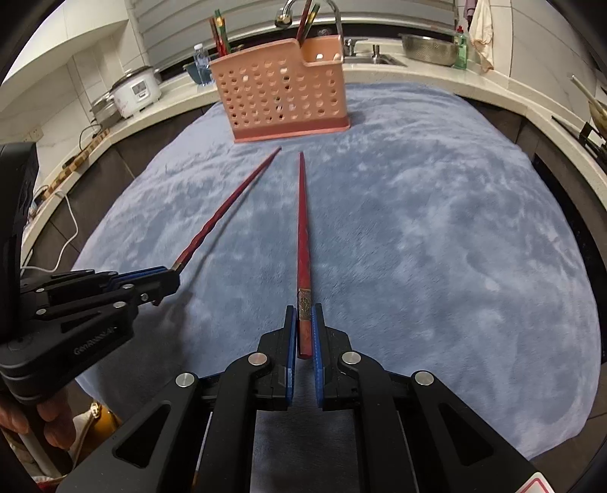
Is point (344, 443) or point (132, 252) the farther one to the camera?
point (132, 252)

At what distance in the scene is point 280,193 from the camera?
0.229 meters

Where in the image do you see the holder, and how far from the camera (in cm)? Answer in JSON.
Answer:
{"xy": [285, 94], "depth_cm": 26.1}

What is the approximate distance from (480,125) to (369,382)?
482mm

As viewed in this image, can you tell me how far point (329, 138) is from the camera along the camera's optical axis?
28.0 cm

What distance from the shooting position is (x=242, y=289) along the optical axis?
17.0 cm

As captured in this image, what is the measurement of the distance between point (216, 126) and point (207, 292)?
0.409 meters

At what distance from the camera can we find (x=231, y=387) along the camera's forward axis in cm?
6.2

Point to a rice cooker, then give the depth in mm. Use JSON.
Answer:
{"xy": [137, 90], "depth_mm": 673}

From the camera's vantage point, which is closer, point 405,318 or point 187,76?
point 405,318

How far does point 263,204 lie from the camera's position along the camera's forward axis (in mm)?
223

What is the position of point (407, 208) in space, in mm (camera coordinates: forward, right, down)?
(190, 90, -41)

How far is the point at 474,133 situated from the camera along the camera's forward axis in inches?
10.56

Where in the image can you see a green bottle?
[460,51]

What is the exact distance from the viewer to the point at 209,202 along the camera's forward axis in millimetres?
244

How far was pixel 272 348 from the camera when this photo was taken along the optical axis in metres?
0.087

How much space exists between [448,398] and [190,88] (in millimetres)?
1132

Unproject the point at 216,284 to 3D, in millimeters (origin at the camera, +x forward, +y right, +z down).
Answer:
(176, -70, 23)

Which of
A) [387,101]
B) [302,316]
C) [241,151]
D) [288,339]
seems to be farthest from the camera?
[387,101]

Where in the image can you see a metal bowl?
[428, 47]

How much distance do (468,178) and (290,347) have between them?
0.245 m
